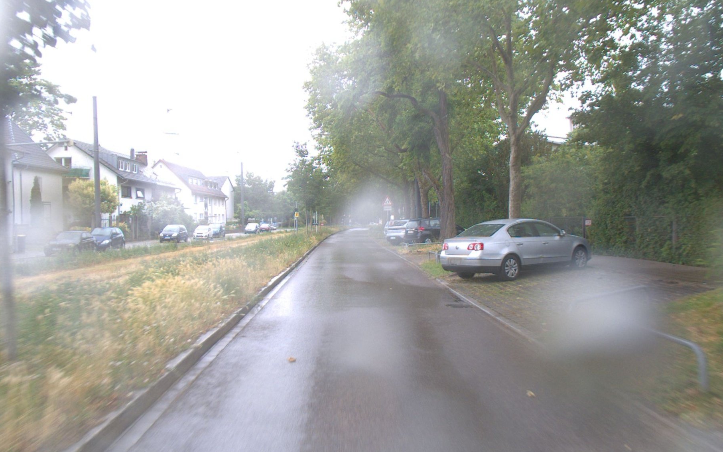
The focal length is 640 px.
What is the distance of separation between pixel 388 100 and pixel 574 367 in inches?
1082

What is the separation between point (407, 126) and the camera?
35.9 meters

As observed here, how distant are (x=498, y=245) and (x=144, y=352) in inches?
433

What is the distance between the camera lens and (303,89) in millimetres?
48155

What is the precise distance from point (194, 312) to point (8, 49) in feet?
13.3

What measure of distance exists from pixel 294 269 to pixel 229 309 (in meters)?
11.0

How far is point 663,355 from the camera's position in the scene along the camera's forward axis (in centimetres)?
668

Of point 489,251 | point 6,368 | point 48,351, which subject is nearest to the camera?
point 6,368

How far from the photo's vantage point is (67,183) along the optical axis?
6905 cm

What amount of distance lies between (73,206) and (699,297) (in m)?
56.1

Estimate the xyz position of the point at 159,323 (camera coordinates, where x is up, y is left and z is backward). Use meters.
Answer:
(-1.15, 2.51, -8.00)

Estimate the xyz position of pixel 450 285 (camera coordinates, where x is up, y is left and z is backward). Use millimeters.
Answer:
(-1411, -2204, -15949)

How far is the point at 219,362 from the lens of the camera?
7187 millimetres

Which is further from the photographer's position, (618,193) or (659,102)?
(618,193)

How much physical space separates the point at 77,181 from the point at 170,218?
34.6ft

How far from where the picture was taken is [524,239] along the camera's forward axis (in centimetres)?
1630

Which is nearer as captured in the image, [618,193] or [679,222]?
[679,222]

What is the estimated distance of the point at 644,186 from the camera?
18547 millimetres

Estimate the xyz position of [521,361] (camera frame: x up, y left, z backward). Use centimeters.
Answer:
(-146, -181, -734)

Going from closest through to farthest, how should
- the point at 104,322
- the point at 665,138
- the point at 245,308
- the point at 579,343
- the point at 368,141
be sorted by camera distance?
1. the point at 104,322
2. the point at 579,343
3. the point at 245,308
4. the point at 665,138
5. the point at 368,141

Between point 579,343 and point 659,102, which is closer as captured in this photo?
point 579,343

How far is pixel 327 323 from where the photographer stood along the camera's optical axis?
1001cm

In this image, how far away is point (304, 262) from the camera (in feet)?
81.5
